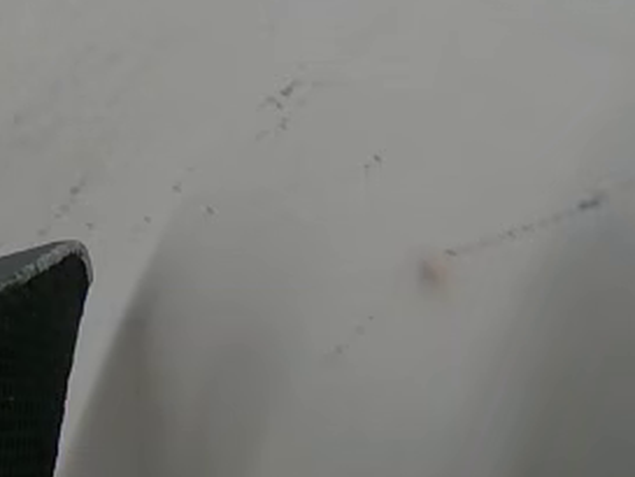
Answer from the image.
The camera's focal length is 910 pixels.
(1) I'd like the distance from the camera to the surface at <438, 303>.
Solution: 11.4 cm
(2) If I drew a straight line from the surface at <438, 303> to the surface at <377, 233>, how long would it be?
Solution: 1.2 cm
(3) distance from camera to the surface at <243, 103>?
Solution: 12.8 cm
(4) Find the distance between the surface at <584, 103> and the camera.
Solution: 12.4 cm
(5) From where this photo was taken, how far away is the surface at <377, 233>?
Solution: 11.8 cm
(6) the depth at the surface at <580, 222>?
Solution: 11.7 cm
